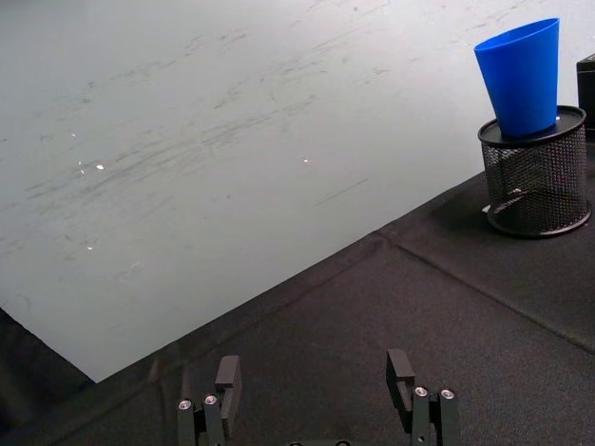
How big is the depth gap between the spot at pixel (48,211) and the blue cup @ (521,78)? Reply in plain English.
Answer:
The gap is 297 mm.
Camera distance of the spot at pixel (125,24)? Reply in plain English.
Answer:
Its depth is about 550 mm.
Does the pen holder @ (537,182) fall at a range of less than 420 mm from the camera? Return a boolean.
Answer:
True
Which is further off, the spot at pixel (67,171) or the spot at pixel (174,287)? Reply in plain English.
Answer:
The spot at pixel (174,287), it's more distant.
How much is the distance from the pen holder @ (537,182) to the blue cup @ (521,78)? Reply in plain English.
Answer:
91 mm
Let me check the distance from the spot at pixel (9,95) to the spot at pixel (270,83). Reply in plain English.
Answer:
~388 mm
